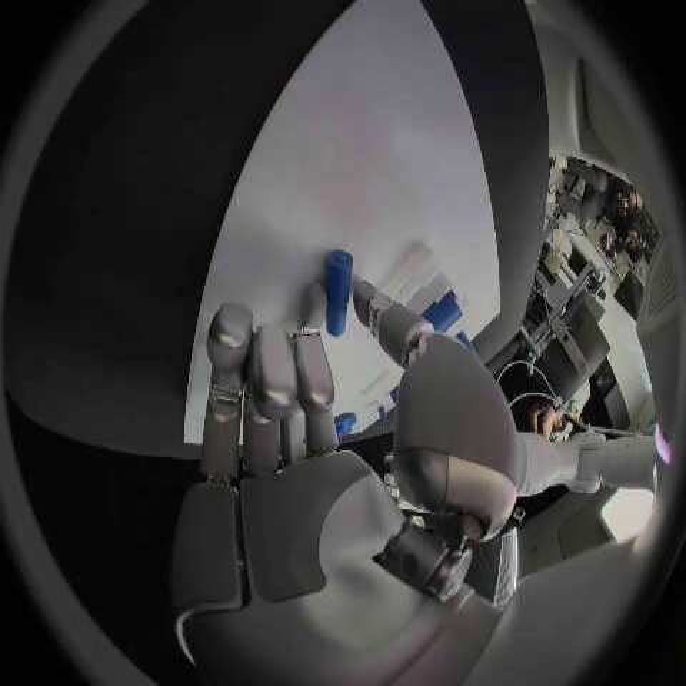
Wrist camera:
Q1. From the viewpoint of this shot, is the peg @ 337,293 under 6 centimeters away?
A. No B. Yes
A1. A

Q2. Say the depth of point 465,150.
A. 8 centimeters B. 12 centimeters
A2. A

Q3. Compute the depth of point 383,322 in camera coordinates.
A. 15 centimeters B. 10 centimeters C. 23 centimeters
A3. B

Q4. please estimate depth for point 360,177
A. 8 centimeters B. 14 centimeters
A4. A

Q5. Where along the depth axis is point 432,306, counting from the camera?
A. 10 centimeters B. 16 centimeters
A5. B

Q6. Calculate the distance from point 383,322 to the peg @ 337,293.
A. 7 centimeters B. 4 centimeters
A6. B

Q7. Find the distance between point 360,177 and point 432,306.
A. 5 centimeters B. 11 centimeters C. 3 centimeters D. 1 centimeter
A7. B

Q8. How far do you reckon point 182,257 is from point 443,166?
A. 16 centimeters B. 11 centimeters
A8. A

